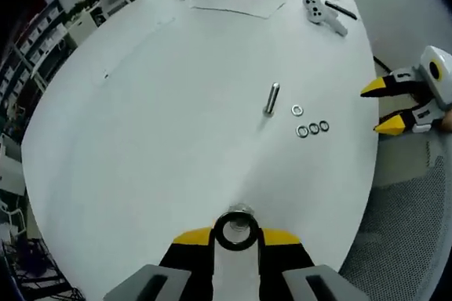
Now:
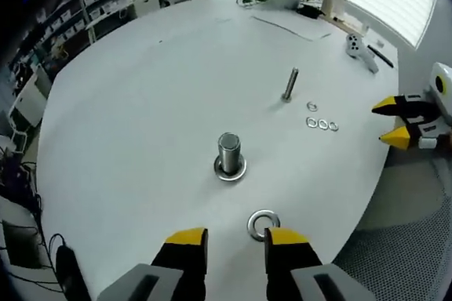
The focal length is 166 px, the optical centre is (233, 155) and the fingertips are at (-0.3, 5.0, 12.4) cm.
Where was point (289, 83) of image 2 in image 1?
[271, 98]
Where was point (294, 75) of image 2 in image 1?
[275, 91]
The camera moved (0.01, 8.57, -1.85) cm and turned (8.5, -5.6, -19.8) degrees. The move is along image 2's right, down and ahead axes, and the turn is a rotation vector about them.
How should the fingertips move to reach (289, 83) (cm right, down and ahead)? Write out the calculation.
Same point in image 1: (271, 98)
Lens distortion: too large to triangulate
Depth ≈ 21.6 cm
Right of the camera ≈ 8.2 cm
Down from the camera ≈ -10.4 cm
Offset = (right, down, depth) - fingertips = (8.2, -10.4, 21.6) - (-0.3, 5.0, 12.4) = (8.5, -15.4, 9.2) cm
Would the fingertips close on that exact spot? no
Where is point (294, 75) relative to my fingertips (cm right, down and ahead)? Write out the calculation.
Same point in image 1: (275, 91)
Lens distortion: too large to triangulate
Depth ≈ 20.0 cm
Right of the camera ≈ 8.5 cm
Down from the camera ≈ -11.0 cm
Offset = (right, down, depth) - fingertips = (8.5, -11.0, 20.0) - (-0.3, 5.0, 12.4) = (8.8, -16.0, 7.6) cm
Would the fingertips close on that exact spot? no
